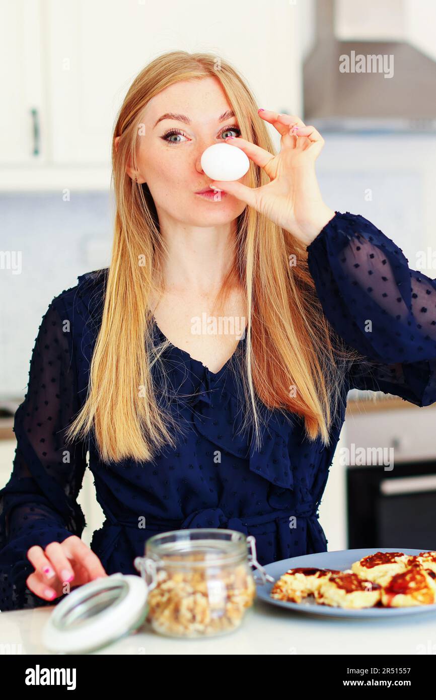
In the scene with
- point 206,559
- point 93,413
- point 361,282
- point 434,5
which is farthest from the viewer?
point 434,5

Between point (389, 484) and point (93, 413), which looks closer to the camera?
point (93, 413)

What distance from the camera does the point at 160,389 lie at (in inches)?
46.8

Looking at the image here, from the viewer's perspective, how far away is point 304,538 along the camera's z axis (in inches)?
45.9

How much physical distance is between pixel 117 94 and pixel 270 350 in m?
1.49

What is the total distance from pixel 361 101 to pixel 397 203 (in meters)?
0.55

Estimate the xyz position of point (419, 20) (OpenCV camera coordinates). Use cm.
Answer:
(80, -130, 307)

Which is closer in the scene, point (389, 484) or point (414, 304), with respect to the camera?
point (414, 304)

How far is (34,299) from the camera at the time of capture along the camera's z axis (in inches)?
109

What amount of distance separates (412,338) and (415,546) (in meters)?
1.69

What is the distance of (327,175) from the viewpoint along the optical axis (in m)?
3.02

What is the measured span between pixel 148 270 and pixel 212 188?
8.5 inches

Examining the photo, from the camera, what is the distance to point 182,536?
28.5 inches

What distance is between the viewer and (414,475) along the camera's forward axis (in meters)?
2.51

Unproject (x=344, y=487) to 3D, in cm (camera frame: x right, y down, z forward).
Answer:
(40, 44, 246)

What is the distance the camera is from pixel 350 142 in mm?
3031

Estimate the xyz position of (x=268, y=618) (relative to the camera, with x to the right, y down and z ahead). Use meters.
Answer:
(0.05, 0.26, 0.75)

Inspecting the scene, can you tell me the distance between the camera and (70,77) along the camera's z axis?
2.38m

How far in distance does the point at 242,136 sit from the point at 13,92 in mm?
1443

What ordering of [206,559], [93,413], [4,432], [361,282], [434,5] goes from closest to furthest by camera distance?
1. [206,559]
2. [361,282]
3. [93,413]
4. [4,432]
5. [434,5]

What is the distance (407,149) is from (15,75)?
1.56 m

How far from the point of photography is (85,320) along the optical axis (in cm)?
127

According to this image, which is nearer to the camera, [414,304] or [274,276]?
[414,304]
